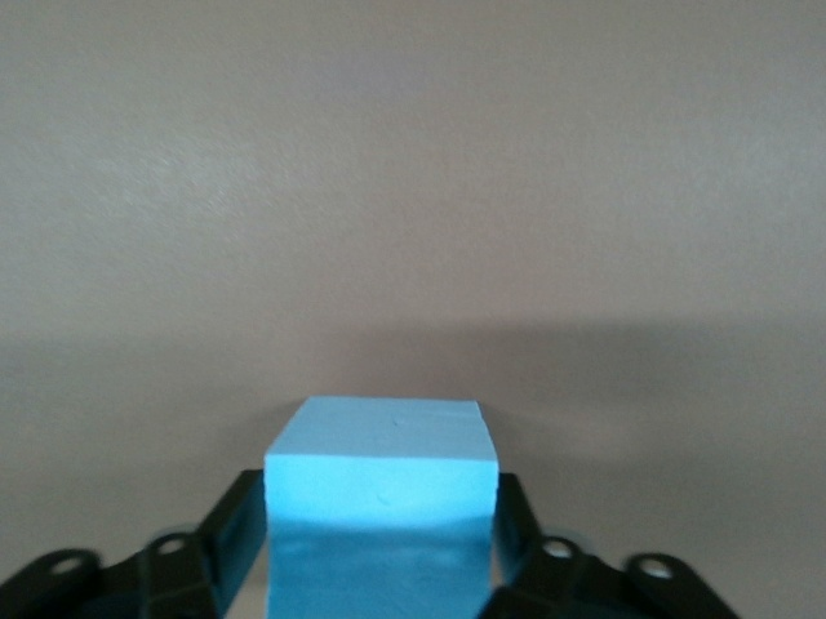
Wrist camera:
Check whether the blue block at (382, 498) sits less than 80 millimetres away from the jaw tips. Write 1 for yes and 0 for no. 1
